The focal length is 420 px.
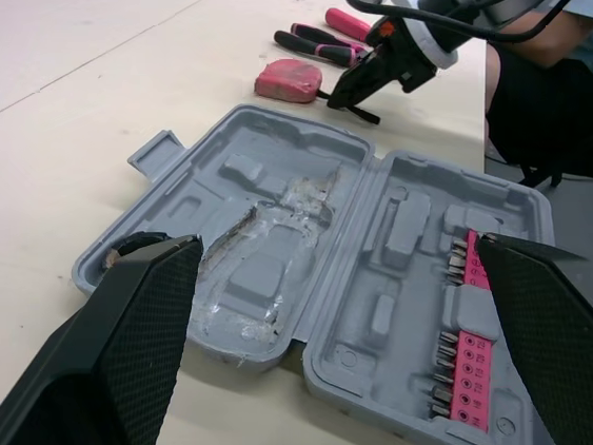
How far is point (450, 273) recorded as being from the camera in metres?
0.243

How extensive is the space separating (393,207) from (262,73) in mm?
204

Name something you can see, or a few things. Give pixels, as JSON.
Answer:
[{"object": "person", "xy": [546, 78]}]

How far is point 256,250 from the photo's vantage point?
248 mm

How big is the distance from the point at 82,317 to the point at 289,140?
0.276 metres

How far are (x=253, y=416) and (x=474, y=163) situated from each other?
27.0 centimetres

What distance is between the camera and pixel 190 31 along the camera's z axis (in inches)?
19.27

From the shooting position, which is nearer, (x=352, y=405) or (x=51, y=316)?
(x=352, y=405)

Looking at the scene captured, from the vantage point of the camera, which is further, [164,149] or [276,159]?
[276,159]

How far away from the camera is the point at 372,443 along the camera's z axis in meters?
0.184

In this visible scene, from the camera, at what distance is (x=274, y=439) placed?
182 millimetres

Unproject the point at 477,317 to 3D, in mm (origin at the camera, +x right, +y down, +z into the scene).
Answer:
(94, 50, 211)

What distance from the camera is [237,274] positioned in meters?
0.234

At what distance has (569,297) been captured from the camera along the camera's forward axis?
0.219 ft

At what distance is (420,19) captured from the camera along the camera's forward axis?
28.7 centimetres

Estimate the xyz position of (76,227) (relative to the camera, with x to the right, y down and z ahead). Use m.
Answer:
(-0.135, 0.003, 0.257)

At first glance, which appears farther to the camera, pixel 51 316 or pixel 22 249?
pixel 22 249

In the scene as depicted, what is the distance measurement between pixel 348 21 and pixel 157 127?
317mm
